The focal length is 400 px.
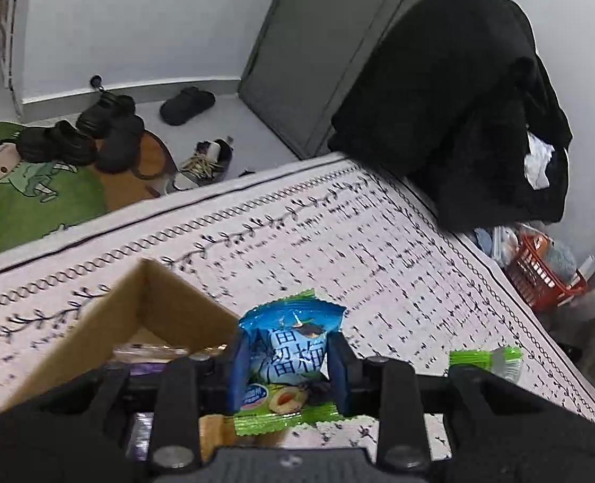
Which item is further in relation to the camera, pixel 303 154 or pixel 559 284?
pixel 303 154

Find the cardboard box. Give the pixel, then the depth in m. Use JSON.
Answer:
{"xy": [166, 313], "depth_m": 0.303}

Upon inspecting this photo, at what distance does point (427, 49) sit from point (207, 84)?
3.656ft

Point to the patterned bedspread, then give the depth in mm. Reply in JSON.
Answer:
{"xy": [347, 233], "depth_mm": 518}

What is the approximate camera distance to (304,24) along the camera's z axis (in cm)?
127.8

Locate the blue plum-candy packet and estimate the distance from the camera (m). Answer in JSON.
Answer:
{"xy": [289, 350], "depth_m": 0.134}

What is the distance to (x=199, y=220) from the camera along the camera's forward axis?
17.07 inches

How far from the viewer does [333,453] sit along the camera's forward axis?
0.200ft

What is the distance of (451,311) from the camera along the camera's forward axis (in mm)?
494

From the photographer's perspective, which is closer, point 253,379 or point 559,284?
point 253,379

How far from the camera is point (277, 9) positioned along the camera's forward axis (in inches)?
52.68

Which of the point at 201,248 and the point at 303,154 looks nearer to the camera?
the point at 201,248

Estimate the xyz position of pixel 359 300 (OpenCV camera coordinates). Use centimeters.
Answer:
(7.1, 6.8, 44.9)

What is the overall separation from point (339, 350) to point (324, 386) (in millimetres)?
18

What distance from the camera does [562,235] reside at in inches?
34.02

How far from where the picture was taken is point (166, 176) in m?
1.10

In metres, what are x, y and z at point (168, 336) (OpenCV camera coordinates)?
(-0.111, 0.082, 0.321)

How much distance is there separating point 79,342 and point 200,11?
50.99 inches

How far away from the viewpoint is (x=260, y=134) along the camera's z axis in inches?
57.81

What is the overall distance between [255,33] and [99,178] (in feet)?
2.83
